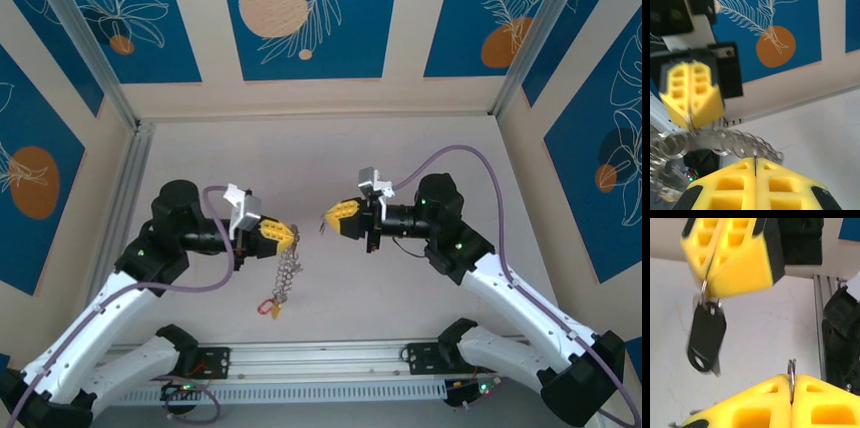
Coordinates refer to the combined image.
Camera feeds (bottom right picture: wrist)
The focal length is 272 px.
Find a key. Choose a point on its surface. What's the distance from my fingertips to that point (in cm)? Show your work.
Where the fingertips would meet: pixel (793, 389), depth ≈ 9.4 cm
Key: pixel (706, 338), depth ≈ 14.2 cm
Ahead = object depth − fingertip depth = 14.2 − 9.4 = 4.8 cm
Right of the fingertips ≈ -4.5 cm
Down from the fingertips ≈ -0.9 cm
Distance = √(ahead² + right² + down²) = √(4.8² + (-4.5)² + (-0.9)²) = 6.6 cm
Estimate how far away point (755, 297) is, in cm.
69.1
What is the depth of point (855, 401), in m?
0.071
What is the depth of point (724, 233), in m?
0.149
